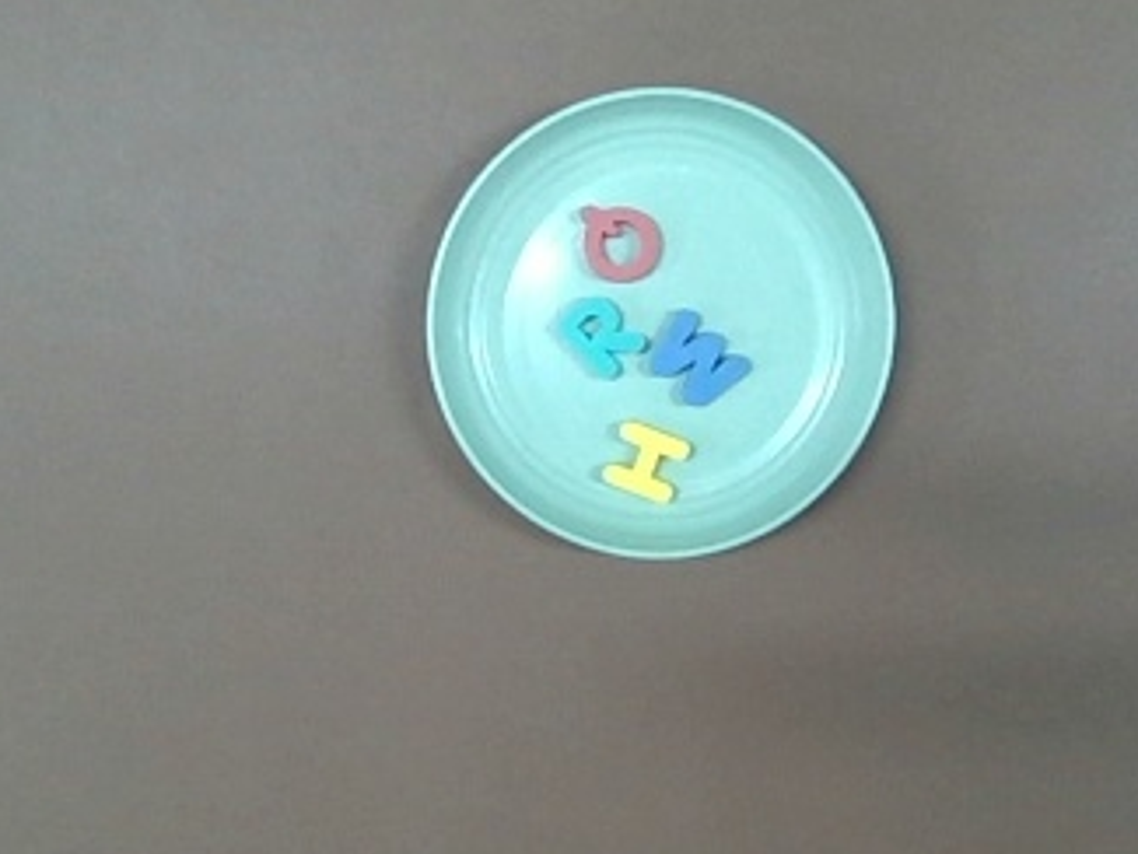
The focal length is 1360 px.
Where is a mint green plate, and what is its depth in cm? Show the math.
Location: (547, 306)
Edges: (496, 158), (825, 487)
Size in the image = sqrt((825 - 496)^2 + (487 - 158)^2) = 465 px
Actual size ≈ 19.9 cm
Distance from the camera = focal length * actual size / size in the image = 1360 * 19.9 / 465 = 58.2 cm
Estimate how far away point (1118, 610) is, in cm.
62.2
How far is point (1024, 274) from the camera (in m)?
0.602
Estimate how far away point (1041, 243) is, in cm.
60.0
